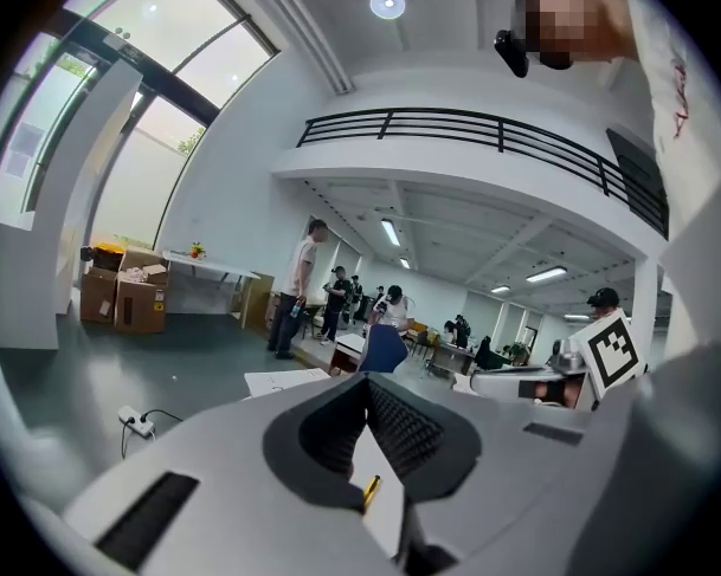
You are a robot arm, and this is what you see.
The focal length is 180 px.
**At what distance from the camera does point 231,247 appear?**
About 2.29 metres.

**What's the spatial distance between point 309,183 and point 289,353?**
About 2.97 metres.

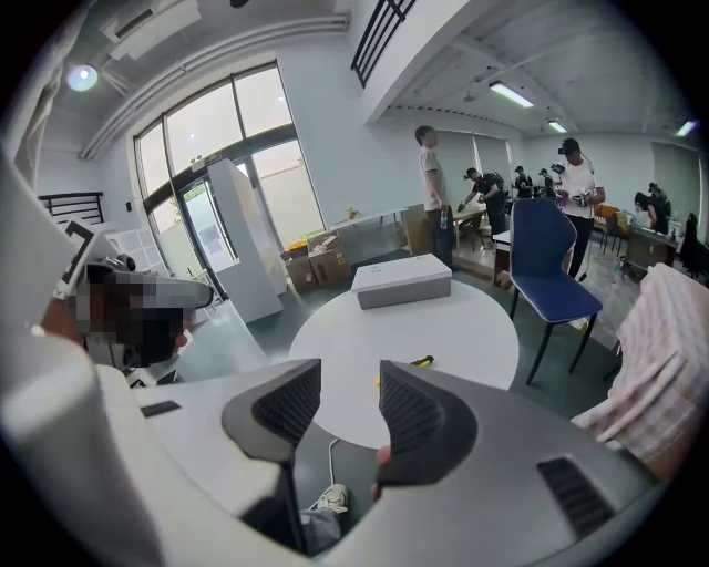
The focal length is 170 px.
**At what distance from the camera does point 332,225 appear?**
About 2.78 metres.

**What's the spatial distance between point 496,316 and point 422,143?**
About 1.83 metres.

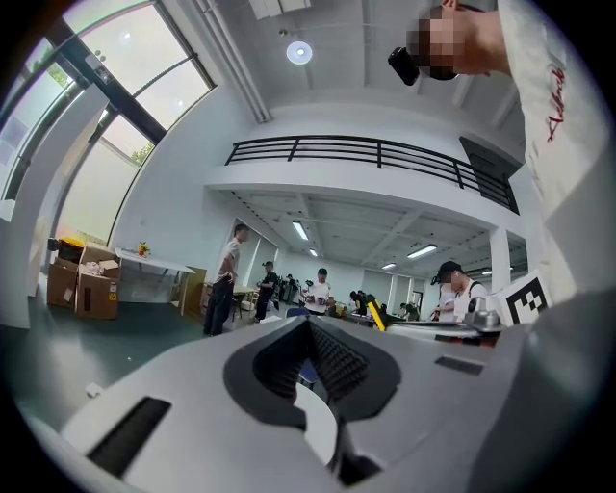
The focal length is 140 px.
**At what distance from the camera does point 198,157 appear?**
About 2.13 metres.

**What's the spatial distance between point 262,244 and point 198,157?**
About 3.44 metres.

